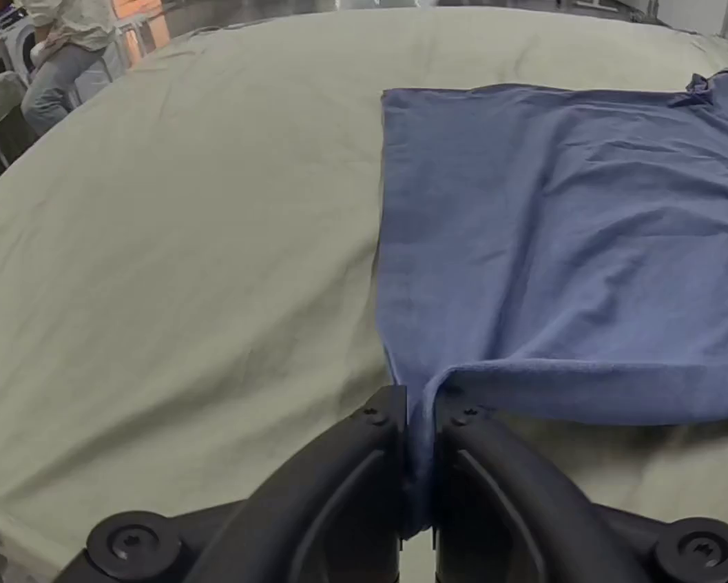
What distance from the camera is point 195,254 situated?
33.2cm

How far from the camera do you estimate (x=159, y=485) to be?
21.1 cm

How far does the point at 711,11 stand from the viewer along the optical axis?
1474mm

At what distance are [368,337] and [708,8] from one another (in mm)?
3349

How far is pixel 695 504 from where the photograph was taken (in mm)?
137

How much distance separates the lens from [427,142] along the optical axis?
39.1cm

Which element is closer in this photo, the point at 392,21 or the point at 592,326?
the point at 592,326

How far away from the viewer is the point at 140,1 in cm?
534.8

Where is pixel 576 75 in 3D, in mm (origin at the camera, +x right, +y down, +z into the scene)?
(340, -343, 499)

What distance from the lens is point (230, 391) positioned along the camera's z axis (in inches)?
9.74

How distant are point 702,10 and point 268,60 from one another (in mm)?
3180

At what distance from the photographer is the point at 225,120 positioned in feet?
1.642

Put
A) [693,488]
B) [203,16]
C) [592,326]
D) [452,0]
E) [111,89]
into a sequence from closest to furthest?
[693,488]
[592,326]
[111,89]
[452,0]
[203,16]

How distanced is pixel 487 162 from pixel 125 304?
0.361m

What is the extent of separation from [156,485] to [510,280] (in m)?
0.274

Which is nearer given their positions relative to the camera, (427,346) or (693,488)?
(693,488)

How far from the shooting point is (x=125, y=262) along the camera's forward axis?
1.109 feet

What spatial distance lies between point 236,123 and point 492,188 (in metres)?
0.362

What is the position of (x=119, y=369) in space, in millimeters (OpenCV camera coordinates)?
(-187, 66, 264)

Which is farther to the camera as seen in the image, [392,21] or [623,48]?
[392,21]

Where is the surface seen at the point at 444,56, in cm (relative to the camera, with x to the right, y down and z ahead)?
(13.1, -40.2, 57.6)

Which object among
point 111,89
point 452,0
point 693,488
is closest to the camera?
point 693,488

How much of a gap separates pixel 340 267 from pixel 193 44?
0.970 metres
